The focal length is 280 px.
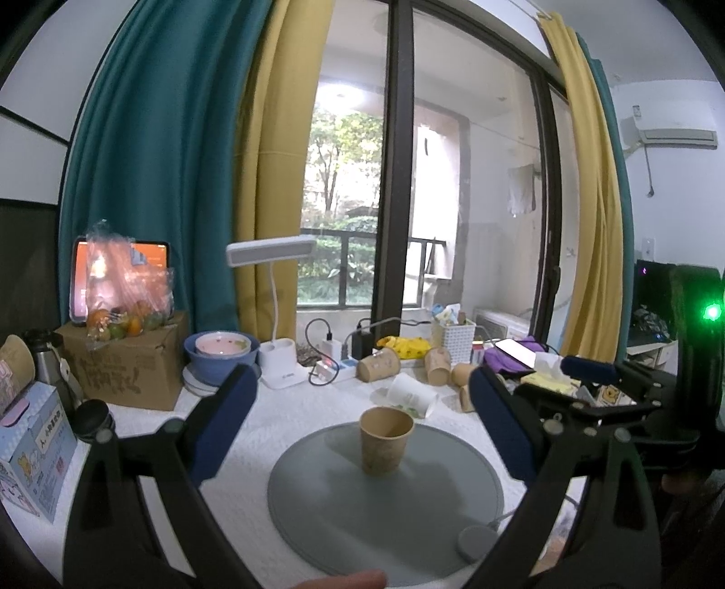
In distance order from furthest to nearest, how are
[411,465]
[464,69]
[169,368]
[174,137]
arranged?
1. [464,69]
2. [174,137]
3. [169,368]
4. [411,465]

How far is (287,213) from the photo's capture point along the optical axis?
0.559 meters

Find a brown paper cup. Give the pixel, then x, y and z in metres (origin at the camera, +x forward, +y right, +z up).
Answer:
[385,438], at (0.298, 0.029, -0.173)

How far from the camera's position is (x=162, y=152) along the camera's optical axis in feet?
1.434

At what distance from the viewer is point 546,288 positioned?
1.167m

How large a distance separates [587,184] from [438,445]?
1.424 meters

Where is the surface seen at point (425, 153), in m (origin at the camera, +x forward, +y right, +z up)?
(0.805, 0.208, 0.454)

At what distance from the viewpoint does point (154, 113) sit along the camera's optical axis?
38.7 cm

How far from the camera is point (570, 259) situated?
47.43 inches

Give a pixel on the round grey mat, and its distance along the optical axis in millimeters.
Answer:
(385,512), 258 millimeters

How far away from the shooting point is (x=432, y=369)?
604mm

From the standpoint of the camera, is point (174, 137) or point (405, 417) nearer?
point (405, 417)

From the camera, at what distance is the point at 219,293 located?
56.0 centimetres

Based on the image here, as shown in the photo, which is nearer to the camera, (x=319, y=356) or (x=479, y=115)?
(x=319, y=356)

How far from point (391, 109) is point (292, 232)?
0.513 meters

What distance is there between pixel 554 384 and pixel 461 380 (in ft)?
0.704

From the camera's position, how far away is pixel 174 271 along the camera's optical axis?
53.5 centimetres

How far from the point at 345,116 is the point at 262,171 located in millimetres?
372

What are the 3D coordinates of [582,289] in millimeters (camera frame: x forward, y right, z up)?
(1074, 1111, 18)
